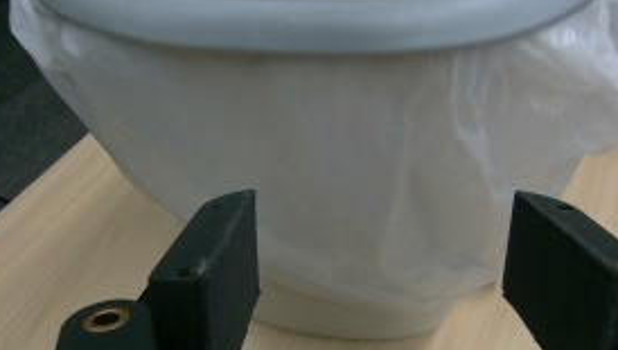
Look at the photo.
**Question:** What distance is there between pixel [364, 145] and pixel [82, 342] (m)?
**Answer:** 0.114

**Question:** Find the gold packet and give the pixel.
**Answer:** gold packet not found

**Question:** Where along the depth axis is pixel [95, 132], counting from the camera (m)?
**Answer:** 0.193

